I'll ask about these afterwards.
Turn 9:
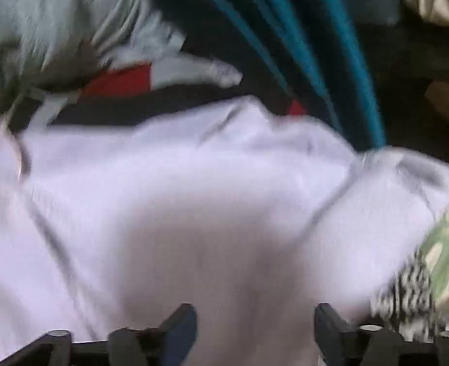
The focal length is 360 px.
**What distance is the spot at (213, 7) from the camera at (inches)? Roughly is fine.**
14 inches.

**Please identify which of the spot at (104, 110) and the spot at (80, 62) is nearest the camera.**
The spot at (104, 110).

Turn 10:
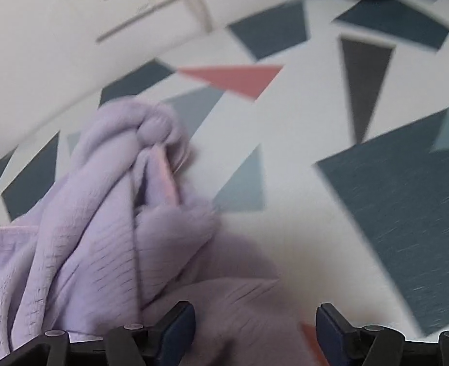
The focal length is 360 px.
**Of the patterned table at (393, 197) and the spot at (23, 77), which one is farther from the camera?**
The spot at (23, 77).

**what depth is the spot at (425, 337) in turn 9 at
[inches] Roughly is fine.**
7 inches.

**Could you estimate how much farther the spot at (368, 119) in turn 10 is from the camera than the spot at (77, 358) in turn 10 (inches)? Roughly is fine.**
7 inches.

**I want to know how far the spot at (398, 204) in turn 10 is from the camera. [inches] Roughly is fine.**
8 inches.

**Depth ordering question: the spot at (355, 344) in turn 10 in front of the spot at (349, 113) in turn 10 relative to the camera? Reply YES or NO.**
YES.

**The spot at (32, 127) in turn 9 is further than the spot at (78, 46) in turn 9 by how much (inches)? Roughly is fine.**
3 inches.

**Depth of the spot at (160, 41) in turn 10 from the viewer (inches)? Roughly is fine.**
18 inches.

